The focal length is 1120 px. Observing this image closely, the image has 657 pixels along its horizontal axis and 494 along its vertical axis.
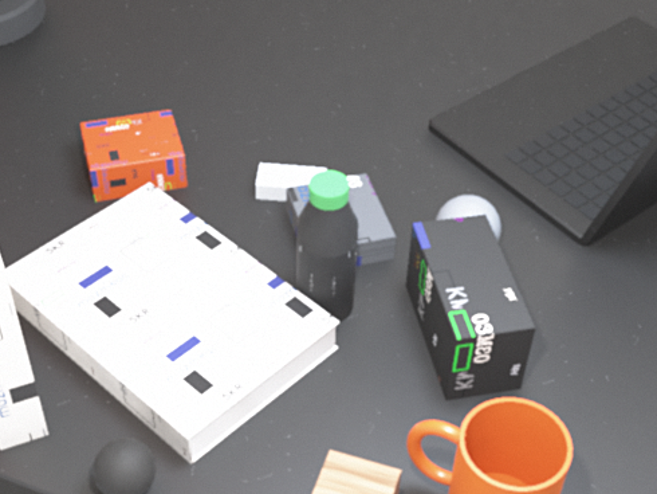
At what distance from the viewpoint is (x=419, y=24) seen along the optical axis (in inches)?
48.35

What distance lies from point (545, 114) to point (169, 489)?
21.20 inches

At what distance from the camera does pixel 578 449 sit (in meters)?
0.836

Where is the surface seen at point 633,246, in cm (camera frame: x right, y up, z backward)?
(27.2, 0.1, -99.3)

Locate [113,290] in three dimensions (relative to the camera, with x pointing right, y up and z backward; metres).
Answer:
(-0.171, -0.035, -0.895)

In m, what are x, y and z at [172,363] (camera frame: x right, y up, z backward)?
(-0.118, -0.087, -0.844)

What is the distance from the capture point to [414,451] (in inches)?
30.64

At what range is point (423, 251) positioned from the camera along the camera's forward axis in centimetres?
87.6

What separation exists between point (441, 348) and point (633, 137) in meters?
0.357

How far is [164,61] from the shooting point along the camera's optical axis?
3.829ft

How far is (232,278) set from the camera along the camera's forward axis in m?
0.908

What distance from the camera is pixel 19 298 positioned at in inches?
35.45

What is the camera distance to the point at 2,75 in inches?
44.94

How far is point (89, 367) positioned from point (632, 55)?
661mm

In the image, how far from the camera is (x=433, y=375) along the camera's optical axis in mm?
883
